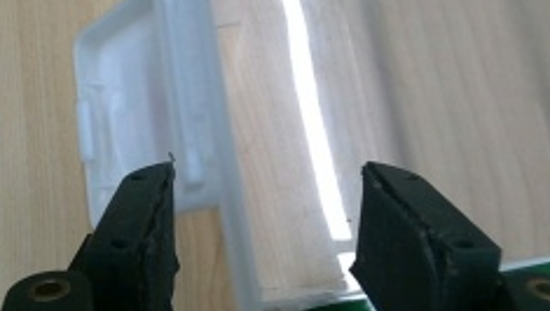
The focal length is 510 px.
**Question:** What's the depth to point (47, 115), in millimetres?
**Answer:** 218 mm

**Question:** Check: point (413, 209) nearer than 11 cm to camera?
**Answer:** yes

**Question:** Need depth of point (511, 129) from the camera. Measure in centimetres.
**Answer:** 23.6 cm

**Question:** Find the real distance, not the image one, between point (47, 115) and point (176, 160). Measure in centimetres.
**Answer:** 12.4 cm

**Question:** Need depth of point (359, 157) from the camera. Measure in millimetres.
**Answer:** 226 mm

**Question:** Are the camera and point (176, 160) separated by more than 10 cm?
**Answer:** yes

